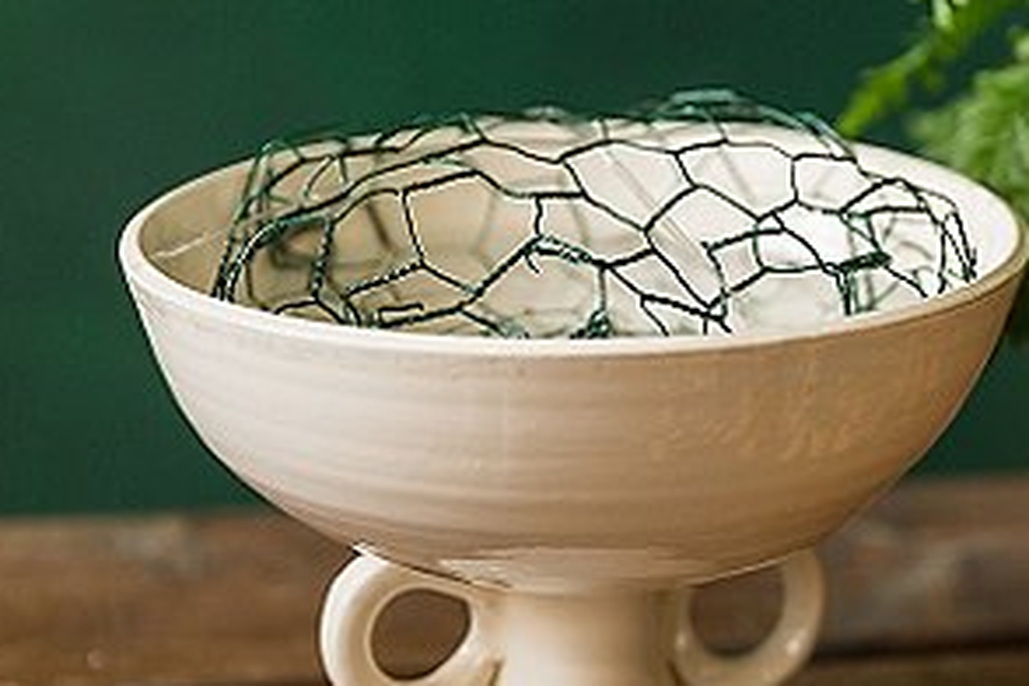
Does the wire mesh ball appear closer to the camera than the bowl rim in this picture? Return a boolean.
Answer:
False
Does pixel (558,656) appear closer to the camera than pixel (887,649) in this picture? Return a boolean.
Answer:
True
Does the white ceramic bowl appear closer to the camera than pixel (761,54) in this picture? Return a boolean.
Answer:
True
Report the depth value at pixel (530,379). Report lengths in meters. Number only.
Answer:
0.848
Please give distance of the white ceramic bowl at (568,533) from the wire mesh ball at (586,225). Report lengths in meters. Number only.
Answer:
0.160
